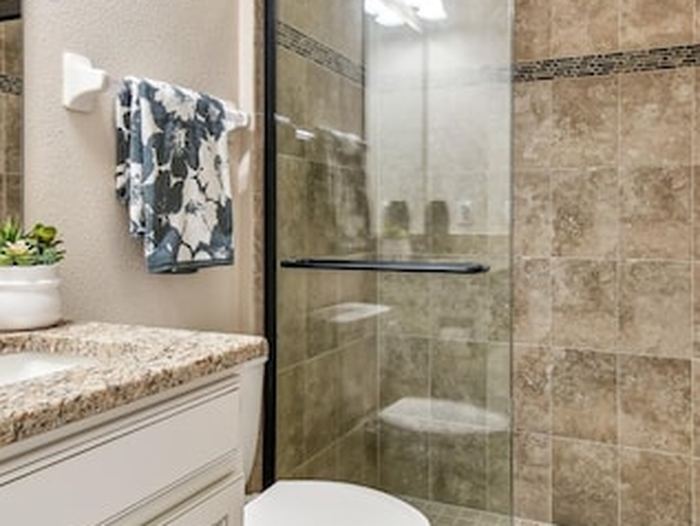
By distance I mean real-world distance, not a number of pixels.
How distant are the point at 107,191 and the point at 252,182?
549 millimetres

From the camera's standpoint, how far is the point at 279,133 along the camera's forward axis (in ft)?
6.33

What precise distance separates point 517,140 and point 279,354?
3.99 feet

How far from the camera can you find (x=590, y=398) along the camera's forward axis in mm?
2241

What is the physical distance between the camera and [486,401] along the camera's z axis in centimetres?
189

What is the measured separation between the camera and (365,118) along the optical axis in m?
2.01

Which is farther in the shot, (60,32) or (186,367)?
(60,32)

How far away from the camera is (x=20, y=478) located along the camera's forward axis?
2.22 ft

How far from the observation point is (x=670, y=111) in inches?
81.0

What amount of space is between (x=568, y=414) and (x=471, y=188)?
102 cm

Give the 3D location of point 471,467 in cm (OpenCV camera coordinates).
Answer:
(38, 63, 191)

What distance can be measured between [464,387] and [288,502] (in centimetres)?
67

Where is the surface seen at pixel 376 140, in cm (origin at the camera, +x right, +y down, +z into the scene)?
(9, -41, 201)

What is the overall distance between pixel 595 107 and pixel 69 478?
2.06 m

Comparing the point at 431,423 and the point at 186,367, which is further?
the point at 431,423

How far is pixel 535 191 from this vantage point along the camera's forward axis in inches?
89.8

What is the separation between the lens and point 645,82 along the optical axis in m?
2.08

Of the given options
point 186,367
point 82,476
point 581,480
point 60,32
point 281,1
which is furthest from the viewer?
point 581,480

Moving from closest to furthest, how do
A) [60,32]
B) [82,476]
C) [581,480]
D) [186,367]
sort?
1. [82,476]
2. [186,367]
3. [60,32]
4. [581,480]

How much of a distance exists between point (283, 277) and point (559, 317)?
1.06 meters

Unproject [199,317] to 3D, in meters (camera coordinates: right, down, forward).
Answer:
(-0.41, 0.14, 1.71)

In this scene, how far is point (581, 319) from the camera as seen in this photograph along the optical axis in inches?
88.0

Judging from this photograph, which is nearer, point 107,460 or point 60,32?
point 107,460
